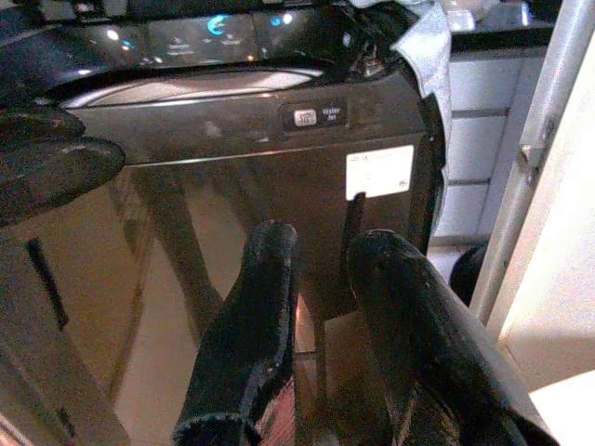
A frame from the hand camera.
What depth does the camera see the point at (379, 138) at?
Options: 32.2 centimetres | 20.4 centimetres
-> 32.2 centimetres
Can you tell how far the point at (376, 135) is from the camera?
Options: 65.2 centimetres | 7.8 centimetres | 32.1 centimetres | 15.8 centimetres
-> 32.1 centimetres
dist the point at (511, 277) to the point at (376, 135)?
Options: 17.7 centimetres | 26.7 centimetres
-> 17.7 centimetres
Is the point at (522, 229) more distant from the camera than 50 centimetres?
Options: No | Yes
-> No
